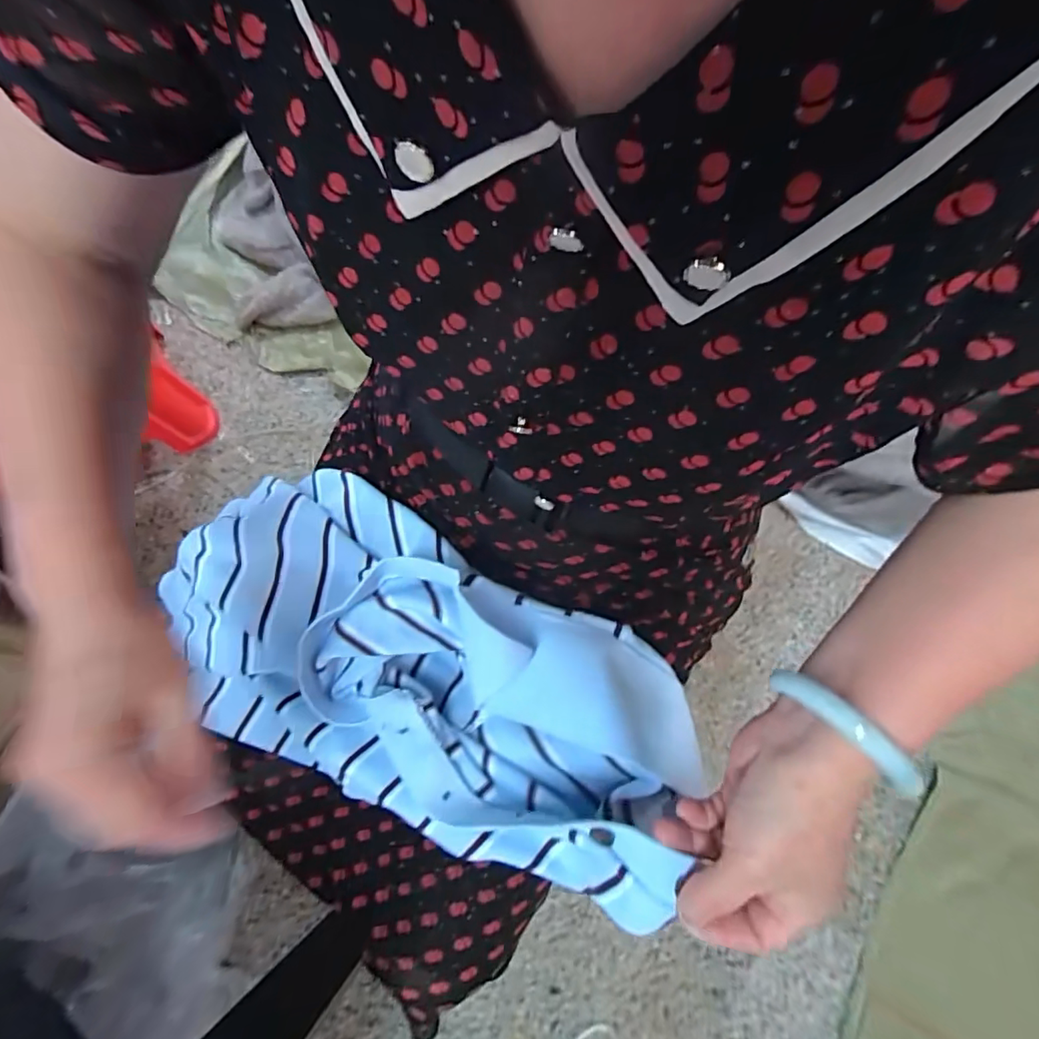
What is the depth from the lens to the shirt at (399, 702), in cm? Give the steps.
Edge pixels: (158, 587), (695, 864)
True size across the view: about 43.1 cm
Size in the image = sqrt((695 - 158)^2 + (864 - 587)^2) = 604 px
Focal length: about 520 px
Depth = focal length * true size / size in the image = 520 * 43.1 / 604 = 37.1 cm
